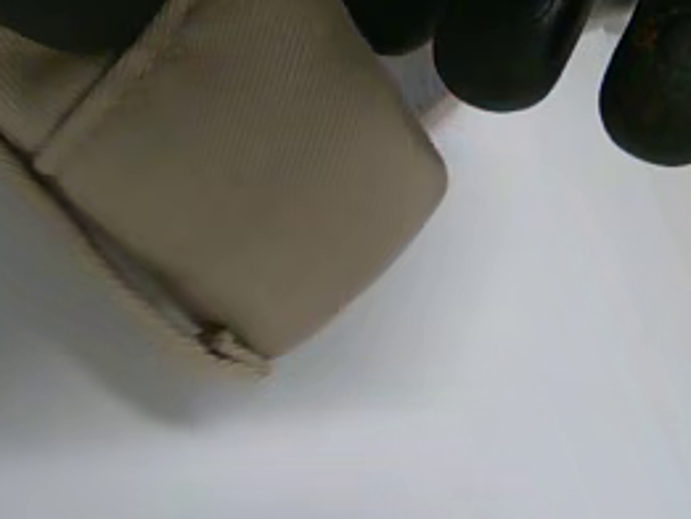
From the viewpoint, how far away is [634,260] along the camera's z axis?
14.51 inches

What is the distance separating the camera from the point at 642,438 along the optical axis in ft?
1.07

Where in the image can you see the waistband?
(231, 144)

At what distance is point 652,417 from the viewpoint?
0.34 m

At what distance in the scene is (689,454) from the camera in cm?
35.1
